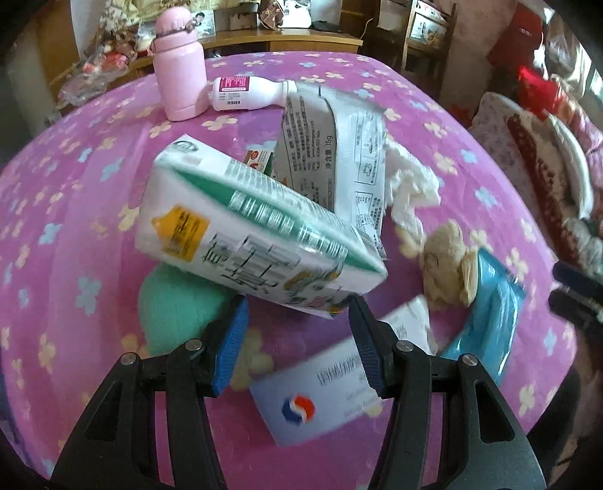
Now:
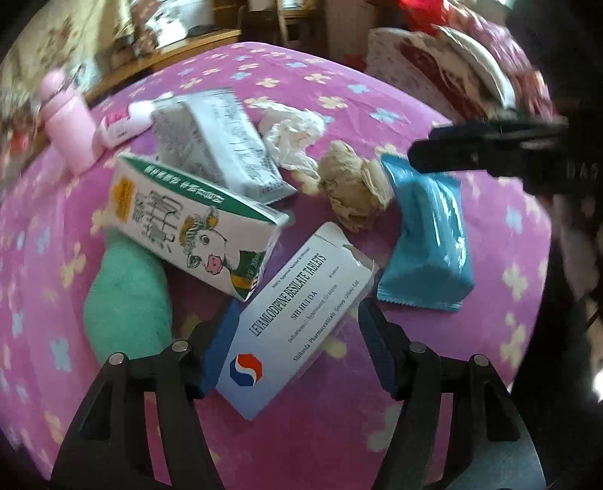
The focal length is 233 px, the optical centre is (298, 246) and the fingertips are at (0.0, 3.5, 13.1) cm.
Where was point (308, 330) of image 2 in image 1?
[366, 394]
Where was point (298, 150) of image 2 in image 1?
[411, 207]
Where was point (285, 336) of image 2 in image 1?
[346, 392]
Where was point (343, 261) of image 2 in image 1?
[418, 340]
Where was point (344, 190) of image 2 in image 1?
[443, 274]
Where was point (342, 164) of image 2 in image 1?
[450, 247]
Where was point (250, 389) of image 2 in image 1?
[295, 427]
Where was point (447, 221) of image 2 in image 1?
[505, 328]
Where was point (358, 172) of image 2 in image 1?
[459, 260]
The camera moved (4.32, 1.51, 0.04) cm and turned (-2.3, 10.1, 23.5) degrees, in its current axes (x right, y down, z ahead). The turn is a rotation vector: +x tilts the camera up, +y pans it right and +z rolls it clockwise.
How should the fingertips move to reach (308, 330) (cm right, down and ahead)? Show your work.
Match in image 1: (366, 394)
Lens distortion: too large to triangulate
Depth by eye: about 11.9 cm
Right of the camera: about 0.5 cm
Down from the camera: about 4.5 cm
Offset = (right, down, depth) - fingertips = (0.5, 4.5, 11.9) - (0.0, 3.5, 13.1) = (0.5, 1.0, -1.2) cm
Would the fingertips close on that exact spot? yes
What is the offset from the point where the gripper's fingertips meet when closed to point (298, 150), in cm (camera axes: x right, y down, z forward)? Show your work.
Match in image 1: (411, 207)
Lens distortion: too large to triangulate
Depth by eye: about 19.1 cm
Right of the camera: about 0.0 cm
Down from the camera: about -8.4 cm
Offset = (right, down, depth) - fingertips = (0.0, -8.4, 19.1) - (0.0, 3.5, 13.1) = (0.0, -11.9, 6.0) cm
Would the fingertips close on that exact spot? no
